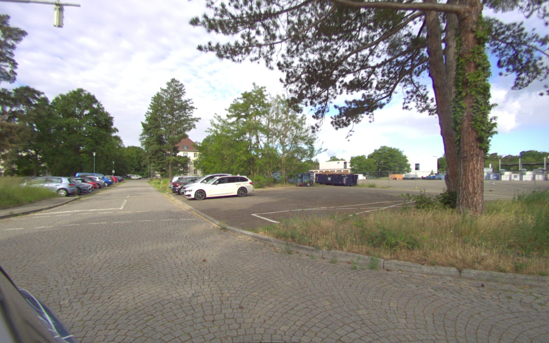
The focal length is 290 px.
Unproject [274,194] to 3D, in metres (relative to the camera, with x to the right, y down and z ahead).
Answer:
(0.32, 1.85, 22.73)

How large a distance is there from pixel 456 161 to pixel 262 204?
931cm

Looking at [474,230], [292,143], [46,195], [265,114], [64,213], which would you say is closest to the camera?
[474,230]

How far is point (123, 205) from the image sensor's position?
15859 mm

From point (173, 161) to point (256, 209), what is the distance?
7132cm

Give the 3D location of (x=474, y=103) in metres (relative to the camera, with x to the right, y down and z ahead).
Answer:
(5.68, -1.82, 7.93)

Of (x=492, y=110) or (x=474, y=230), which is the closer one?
(x=474, y=230)

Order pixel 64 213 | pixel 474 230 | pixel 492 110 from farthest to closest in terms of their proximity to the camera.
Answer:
1. pixel 64 213
2. pixel 492 110
3. pixel 474 230

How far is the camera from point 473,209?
8107 millimetres

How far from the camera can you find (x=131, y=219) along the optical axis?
1069cm

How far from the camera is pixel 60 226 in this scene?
913 centimetres

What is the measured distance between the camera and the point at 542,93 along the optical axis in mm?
12303

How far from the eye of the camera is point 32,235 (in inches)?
306

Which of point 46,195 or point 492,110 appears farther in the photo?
point 46,195

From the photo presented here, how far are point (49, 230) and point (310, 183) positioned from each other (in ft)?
87.0

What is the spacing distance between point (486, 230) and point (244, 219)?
6.95 metres

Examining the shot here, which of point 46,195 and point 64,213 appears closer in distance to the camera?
point 64,213

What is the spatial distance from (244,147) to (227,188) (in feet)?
28.0

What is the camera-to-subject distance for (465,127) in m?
8.19

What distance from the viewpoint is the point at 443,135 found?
9.61 m

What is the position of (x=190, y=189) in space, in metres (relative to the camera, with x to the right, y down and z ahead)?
(-5.13, 1.18, 18.38)

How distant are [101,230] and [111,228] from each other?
0.89ft

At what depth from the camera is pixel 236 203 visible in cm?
1676
